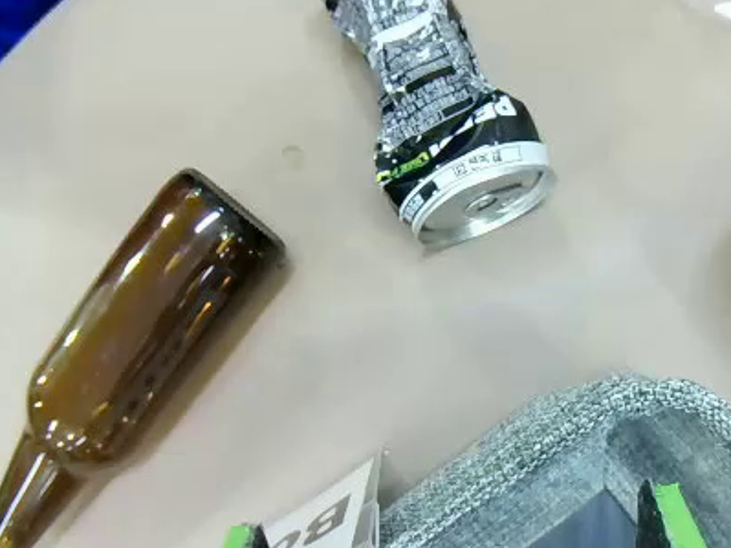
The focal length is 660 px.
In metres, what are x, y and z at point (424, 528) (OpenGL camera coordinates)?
(0.015, -0.067, -0.167)

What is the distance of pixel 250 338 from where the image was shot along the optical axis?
0.269 meters

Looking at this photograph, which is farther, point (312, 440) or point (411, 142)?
point (312, 440)

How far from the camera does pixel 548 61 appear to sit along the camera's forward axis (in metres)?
0.263

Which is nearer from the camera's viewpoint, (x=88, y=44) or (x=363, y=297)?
(x=363, y=297)

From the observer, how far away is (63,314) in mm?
295

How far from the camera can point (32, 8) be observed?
0.414m

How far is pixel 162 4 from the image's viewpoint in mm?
318

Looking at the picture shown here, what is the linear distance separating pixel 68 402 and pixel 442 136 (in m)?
0.166

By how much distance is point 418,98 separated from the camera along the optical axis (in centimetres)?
22.7

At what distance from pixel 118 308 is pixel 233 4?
0.163 meters

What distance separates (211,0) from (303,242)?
0.461 ft

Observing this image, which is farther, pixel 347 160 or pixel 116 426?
pixel 347 160

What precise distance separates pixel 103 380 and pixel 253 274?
2.72 inches

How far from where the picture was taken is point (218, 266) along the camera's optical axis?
234mm

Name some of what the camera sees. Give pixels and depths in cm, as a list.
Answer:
- brown bottle (138, 356): 23.4 cm

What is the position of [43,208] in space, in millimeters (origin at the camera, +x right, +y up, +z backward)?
(-164, 36, -310)

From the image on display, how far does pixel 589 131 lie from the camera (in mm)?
253
